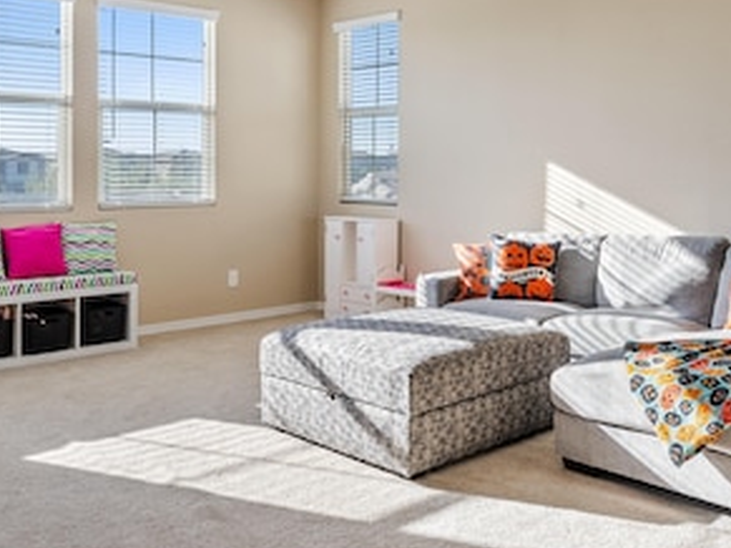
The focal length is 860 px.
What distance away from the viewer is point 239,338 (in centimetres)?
663

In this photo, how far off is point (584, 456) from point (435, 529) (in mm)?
772

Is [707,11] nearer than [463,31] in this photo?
Yes

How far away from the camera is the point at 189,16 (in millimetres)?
6972

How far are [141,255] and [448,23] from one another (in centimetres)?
293

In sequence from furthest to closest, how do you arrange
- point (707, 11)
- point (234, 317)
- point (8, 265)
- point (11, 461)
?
point (234, 317), point (8, 265), point (707, 11), point (11, 461)

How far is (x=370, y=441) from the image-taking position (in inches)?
147

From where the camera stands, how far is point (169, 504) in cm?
344

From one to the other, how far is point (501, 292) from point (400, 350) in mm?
1587

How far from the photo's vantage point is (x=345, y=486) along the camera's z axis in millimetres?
3549

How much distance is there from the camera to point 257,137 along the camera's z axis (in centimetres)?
744

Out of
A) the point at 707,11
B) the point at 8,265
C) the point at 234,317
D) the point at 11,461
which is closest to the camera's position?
the point at 11,461

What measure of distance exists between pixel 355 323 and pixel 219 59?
3.55 meters

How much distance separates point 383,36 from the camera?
7.16 metres

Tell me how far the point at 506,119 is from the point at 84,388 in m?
3.25

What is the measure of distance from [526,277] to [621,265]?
1.91 feet

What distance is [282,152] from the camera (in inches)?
300

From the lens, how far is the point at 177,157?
7.03 metres

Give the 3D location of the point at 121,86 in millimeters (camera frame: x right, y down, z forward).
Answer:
(-1820, -1427, 6698)

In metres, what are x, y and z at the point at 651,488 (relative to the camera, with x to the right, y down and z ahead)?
(1.13, 0.84, 3.36)

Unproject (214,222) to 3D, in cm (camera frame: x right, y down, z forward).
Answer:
(-120, -43, 723)

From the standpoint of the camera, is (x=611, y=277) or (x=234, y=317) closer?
(x=611, y=277)

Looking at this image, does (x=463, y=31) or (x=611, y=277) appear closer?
(x=611, y=277)
